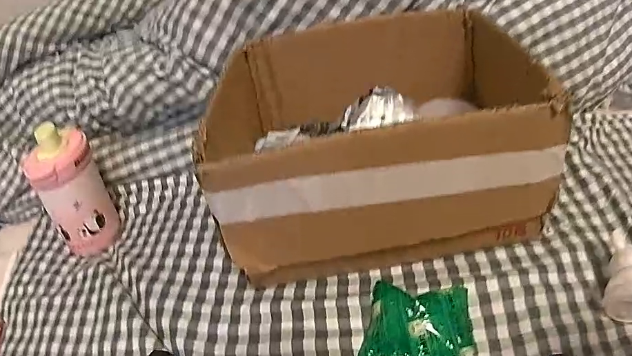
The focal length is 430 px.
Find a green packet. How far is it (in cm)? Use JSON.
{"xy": [426, 330], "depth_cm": 29.7}
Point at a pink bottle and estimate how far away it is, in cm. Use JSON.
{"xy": [62, 171], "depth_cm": 35.3}
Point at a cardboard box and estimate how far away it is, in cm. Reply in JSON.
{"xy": [418, 190], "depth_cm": 29.4}
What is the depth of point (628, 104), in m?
0.492
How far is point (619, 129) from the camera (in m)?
0.458
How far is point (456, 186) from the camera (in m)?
0.295
